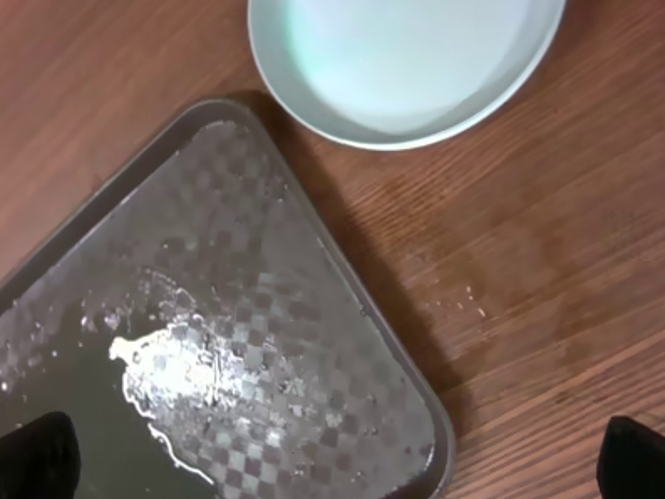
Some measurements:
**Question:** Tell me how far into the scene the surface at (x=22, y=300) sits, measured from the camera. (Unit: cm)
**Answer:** about 45.1 cm

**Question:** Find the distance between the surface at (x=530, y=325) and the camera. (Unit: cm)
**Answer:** about 30.2 cm

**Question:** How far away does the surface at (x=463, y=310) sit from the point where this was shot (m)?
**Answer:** about 0.316 m

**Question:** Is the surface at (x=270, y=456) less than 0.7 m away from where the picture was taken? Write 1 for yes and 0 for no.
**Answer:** 1

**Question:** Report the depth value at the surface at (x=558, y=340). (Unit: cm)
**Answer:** about 29.6 cm

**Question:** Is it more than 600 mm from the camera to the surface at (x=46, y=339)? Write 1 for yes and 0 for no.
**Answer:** 0

